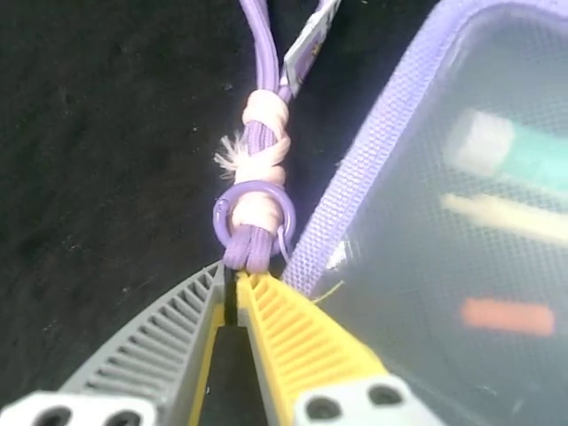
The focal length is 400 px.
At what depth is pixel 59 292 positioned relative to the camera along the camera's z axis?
0.147 meters

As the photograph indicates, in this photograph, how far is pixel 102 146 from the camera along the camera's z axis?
152 millimetres

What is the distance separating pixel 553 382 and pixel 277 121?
0.419 ft

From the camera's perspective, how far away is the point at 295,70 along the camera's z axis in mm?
143

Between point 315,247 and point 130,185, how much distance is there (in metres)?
0.071

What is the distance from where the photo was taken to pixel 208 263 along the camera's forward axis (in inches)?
5.86

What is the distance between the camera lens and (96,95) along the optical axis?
15.5 centimetres

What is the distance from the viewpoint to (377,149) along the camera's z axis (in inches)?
5.63

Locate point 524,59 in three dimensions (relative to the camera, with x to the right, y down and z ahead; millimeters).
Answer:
(90, -53, 146)

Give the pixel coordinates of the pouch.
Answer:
(444, 267)

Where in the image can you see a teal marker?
(524, 155)

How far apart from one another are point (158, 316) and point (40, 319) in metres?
0.073

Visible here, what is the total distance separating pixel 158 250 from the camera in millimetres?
148

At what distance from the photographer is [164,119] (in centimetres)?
15.1

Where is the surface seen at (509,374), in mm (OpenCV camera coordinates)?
(80, 57, 136)

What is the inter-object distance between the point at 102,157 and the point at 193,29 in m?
0.059
